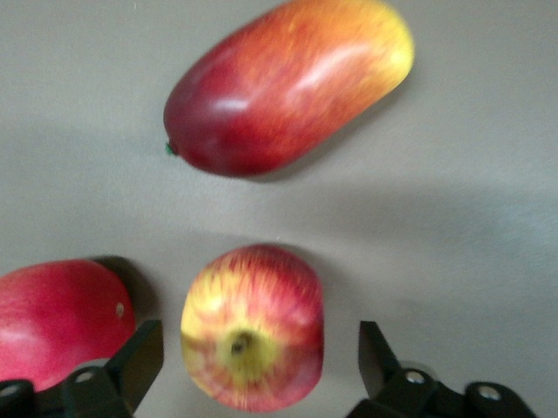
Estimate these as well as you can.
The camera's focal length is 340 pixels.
Nearer to camera: the spot at pixel (255, 14), or the plain red fruit at (58, 318)?
(1) the plain red fruit at (58, 318)
(2) the spot at pixel (255, 14)
1

How far does the camera sit from the apple at (252, 327)?
(1) 269mm
(2) 136mm
2

What's the distance between the apple at (252, 327) and the plain red fruit at (58, 318)?
(1) 137mm
(2) 93mm
2

Give the depth of the spot at pixel (407, 357) relative to the camera.
(1) 192mm
(2) 344mm
1

Now determine: the spot at pixel (532, 203) or the spot at pixel (210, 363), which is farther from the camera?
(1) the spot at pixel (532, 203)
(2) the spot at pixel (210, 363)
1

